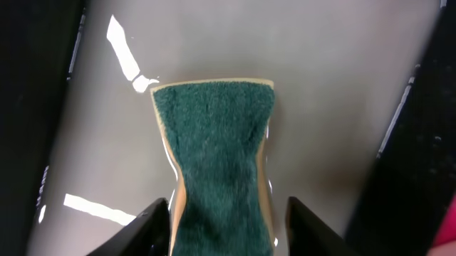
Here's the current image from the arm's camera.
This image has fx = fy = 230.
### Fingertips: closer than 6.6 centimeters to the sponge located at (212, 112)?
yes

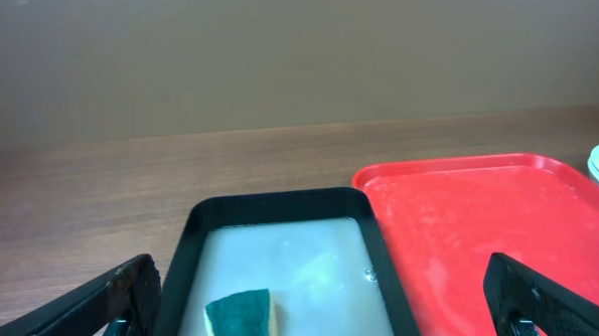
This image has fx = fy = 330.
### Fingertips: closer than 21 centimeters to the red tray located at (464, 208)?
no

